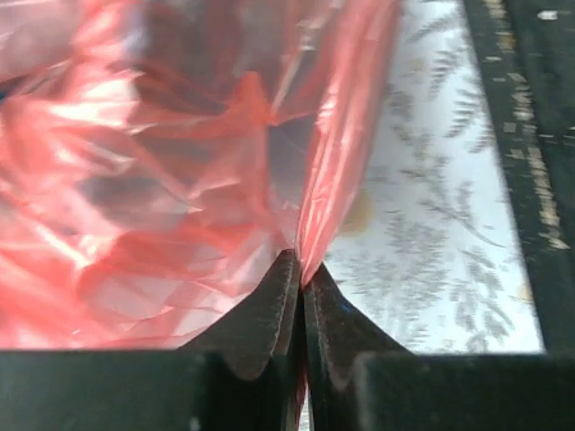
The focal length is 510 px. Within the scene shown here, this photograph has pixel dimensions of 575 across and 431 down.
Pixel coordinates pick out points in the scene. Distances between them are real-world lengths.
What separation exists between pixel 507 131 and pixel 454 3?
95 mm

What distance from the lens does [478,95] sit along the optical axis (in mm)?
334

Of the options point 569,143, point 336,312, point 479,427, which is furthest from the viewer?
point 569,143

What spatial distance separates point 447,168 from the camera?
34.8 cm

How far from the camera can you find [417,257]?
1.194ft

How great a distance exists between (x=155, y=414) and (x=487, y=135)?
0.342m

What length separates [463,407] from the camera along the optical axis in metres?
0.031

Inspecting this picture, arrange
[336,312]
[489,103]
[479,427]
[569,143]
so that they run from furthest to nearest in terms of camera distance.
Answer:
[489,103]
[569,143]
[336,312]
[479,427]

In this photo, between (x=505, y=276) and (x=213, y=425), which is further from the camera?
(x=505, y=276)

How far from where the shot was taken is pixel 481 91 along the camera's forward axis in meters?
0.342

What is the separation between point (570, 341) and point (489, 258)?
76mm

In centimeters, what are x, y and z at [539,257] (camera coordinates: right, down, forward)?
(17.1, 2.8, 33.4)

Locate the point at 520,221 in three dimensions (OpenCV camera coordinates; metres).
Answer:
(0.159, 0.004, 0.336)

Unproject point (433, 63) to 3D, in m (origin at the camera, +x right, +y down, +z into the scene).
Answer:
(0.102, -0.106, 0.344)

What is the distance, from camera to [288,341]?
8.6 cm

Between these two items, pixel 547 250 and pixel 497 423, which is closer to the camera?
pixel 497 423

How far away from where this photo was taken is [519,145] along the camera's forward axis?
0.335 m

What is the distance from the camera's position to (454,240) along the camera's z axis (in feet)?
1.152

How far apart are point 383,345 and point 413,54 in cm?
30.8

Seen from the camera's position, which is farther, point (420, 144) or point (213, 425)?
point (420, 144)

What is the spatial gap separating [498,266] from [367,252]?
93 millimetres

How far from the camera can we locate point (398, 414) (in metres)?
0.031

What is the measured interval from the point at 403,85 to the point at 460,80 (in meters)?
0.039
